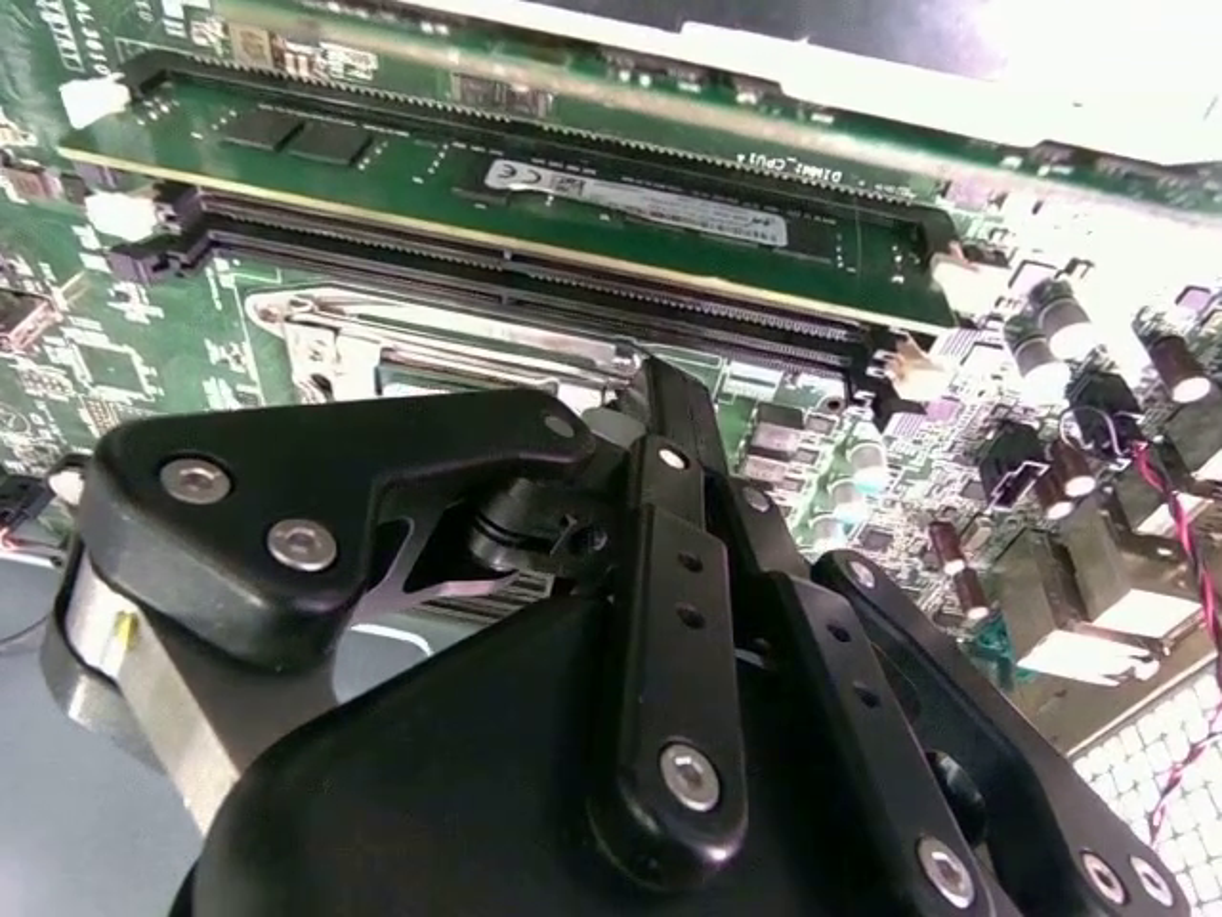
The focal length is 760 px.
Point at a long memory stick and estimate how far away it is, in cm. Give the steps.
Location: (575, 190)
Edge pixels: (122, 111), (929, 274)
Size in pixels = √((929 − 122)² + (274 − 111)²) = 823 px
Physical size ≈ 12.9 cm
Depth = focal length × physical size ÷ size in pixels = 760 × 12.9 ÷ 823 = 11.9 cm
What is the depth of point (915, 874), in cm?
6.1
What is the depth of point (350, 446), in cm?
8.6
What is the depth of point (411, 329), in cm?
16.3
